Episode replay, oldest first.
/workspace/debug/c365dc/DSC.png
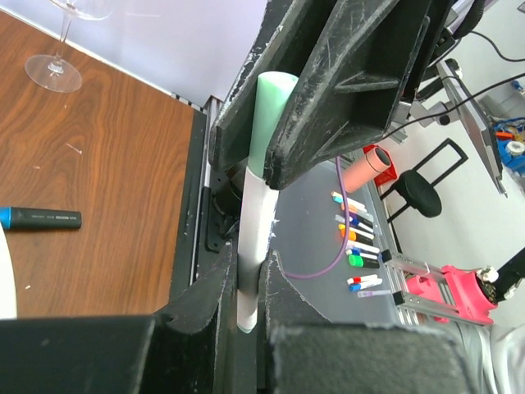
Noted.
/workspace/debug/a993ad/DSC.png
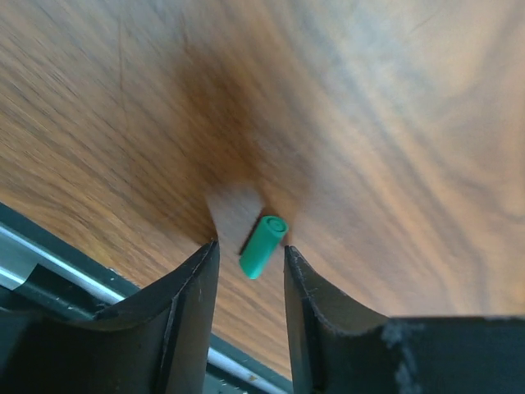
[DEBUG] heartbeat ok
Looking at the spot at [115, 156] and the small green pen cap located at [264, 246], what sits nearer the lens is the spot at [115, 156].
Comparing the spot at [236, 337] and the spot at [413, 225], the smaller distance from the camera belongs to the spot at [413, 225].
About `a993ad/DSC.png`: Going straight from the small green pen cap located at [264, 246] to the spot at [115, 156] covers seventy millimetres.
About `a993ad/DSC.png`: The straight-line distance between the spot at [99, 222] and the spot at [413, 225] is one hundred forty-four millimetres.
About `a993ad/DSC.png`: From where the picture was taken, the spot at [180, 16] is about ninety-three millimetres away.
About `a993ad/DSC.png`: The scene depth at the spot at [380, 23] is ninety-seven millimetres.
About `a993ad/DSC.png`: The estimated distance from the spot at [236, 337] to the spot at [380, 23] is one hundred eighty-six millimetres.
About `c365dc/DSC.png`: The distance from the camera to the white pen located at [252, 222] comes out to one hundred twenty millimetres.
